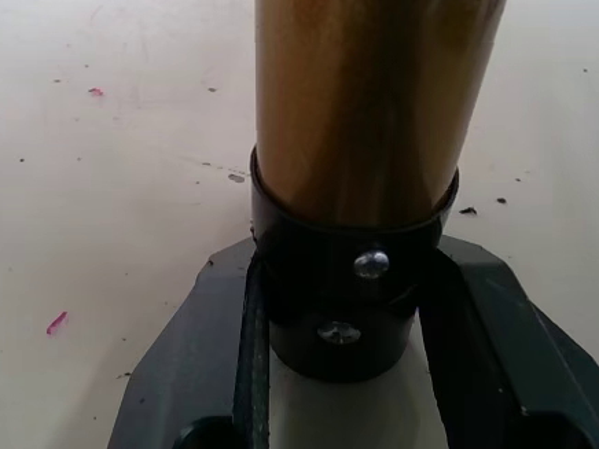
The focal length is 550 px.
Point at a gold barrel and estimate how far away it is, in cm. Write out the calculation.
Location: (360, 76)
Edges: (257, 47), (489, 47)
Apparent size = 489 - 257 = 232 px
True size ≈ 2.7 cm
Depth = focal length * true size / apparent size = 550 * 2.7 / 232 = 6.4 cm
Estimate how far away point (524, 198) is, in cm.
13.2
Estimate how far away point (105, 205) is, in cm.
12.8
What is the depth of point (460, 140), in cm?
7.0
